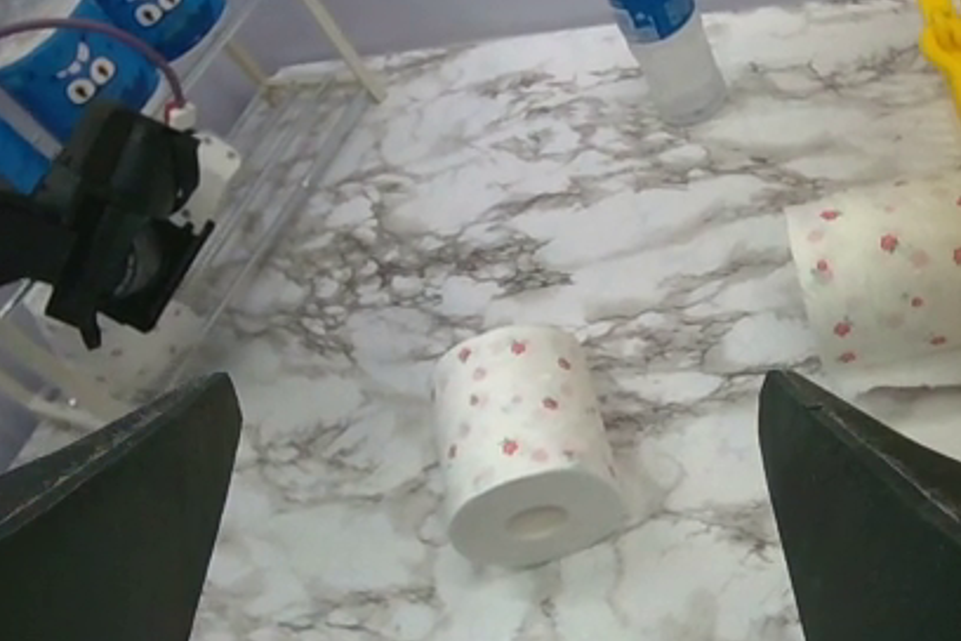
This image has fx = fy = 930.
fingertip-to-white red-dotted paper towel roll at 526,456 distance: 15.5 inches
